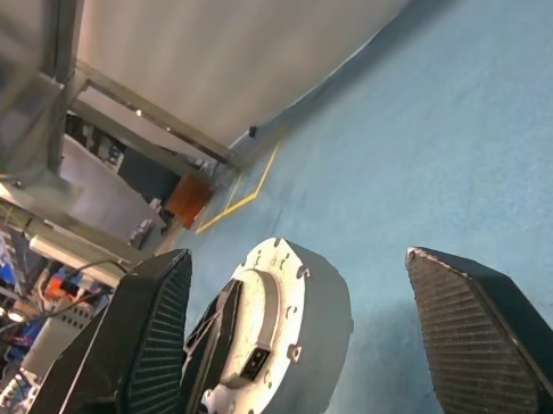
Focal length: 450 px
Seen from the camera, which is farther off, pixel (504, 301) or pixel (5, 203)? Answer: pixel (5, 203)
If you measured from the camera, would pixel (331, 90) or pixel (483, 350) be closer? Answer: pixel (483, 350)
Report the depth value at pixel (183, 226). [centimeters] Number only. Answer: 112.1
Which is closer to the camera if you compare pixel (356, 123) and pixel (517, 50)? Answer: pixel (517, 50)
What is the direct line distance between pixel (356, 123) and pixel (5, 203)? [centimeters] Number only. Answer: 80.7
